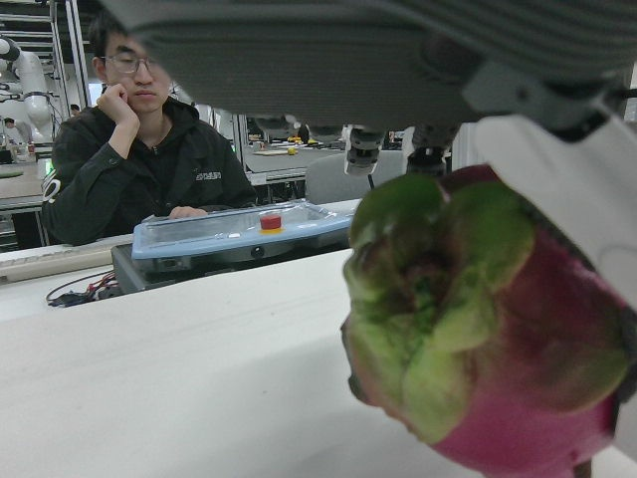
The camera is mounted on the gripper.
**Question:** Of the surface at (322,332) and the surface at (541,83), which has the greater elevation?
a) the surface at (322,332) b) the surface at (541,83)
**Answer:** b

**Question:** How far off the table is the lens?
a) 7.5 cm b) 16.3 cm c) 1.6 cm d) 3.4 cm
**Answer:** b

